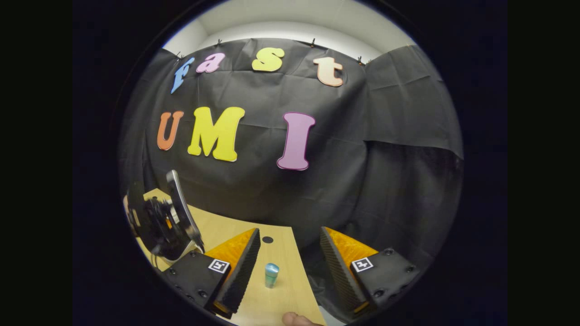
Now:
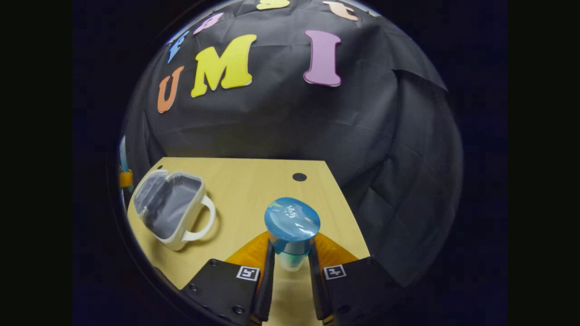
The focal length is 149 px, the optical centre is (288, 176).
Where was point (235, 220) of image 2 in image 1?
hidden
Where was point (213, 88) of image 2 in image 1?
[206, 153]
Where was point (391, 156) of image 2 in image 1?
[352, 221]
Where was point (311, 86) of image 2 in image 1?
[282, 170]
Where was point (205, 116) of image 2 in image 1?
[195, 177]
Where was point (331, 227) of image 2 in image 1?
[285, 282]
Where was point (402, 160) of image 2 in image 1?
[363, 225]
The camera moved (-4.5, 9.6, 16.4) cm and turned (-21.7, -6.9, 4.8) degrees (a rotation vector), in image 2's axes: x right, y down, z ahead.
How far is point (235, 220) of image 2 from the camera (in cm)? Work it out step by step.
In image 1: hidden, so can't triangulate
Estimated depth: about 38.1 cm
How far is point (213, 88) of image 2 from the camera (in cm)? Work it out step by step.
In image 1: (206, 153)
Lens distortion: too large to triangulate
Estimated depth: about 49.7 cm
